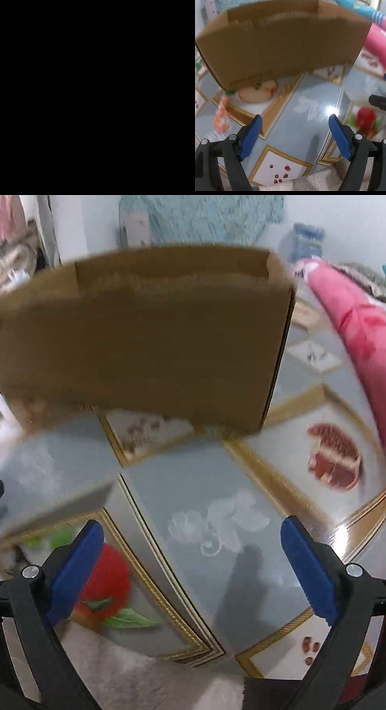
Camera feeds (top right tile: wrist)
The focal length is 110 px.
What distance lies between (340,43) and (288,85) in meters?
0.121

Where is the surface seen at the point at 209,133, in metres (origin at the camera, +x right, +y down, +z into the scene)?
(-0.135, 0.065, 0.131)

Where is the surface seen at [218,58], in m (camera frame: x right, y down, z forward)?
(-0.097, -0.047, 0.113)

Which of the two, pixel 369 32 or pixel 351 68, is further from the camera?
pixel 369 32

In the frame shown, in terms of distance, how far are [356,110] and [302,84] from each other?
4.15 inches

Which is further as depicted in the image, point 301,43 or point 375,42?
point 375,42

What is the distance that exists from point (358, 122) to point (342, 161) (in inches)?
2.60

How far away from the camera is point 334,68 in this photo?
207 millimetres

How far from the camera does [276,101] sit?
0.545 ft

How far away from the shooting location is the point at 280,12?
0.831 feet

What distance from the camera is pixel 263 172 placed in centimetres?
11.1

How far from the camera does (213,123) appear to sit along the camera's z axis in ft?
0.465

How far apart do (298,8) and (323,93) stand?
0.283 metres

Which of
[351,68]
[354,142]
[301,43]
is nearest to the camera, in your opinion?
[354,142]

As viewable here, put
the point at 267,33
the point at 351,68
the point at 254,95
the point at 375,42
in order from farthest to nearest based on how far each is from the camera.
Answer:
the point at 375,42, the point at 351,68, the point at 254,95, the point at 267,33

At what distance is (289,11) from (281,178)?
0.397m

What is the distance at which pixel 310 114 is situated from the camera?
154 millimetres

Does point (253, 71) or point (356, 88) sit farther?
point (356, 88)

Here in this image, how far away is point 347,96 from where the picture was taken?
0.557 feet

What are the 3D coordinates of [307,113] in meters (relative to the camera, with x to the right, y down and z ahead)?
(0.025, 0.027, 0.155)

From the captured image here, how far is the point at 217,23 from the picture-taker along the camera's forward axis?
14.1 centimetres

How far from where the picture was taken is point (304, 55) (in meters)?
0.162

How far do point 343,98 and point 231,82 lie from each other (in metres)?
0.190
